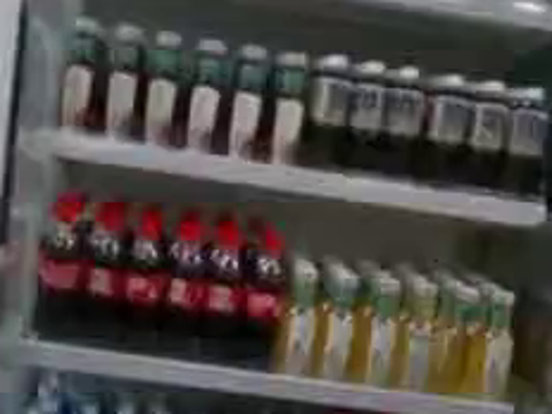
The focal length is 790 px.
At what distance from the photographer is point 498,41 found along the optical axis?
1616mm

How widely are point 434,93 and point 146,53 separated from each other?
1.676 feet

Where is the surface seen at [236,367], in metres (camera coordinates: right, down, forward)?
(-0.070, 0.280, 1.344)

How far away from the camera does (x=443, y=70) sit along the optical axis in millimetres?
1703

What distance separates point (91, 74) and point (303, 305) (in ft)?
1.77

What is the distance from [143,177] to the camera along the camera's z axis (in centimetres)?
163.5

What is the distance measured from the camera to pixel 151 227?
4.564 feet

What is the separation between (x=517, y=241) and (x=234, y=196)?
56.7 centimetres

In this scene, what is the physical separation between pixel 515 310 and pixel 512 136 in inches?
12.44

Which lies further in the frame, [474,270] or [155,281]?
[474,270]

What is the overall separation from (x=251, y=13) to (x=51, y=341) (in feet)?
2.52

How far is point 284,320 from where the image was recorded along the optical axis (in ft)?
4.55

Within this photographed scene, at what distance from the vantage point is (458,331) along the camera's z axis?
142.6cm

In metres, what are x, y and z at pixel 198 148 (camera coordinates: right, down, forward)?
(-0.137, -0.098, 1.382)

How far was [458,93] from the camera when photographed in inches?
57.42

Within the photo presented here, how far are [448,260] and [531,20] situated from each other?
0.53 m

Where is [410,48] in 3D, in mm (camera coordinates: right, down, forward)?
(268, -316, 1680)

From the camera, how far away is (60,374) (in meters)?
1.57

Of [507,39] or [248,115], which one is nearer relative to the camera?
[248,115]

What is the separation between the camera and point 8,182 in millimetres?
1217
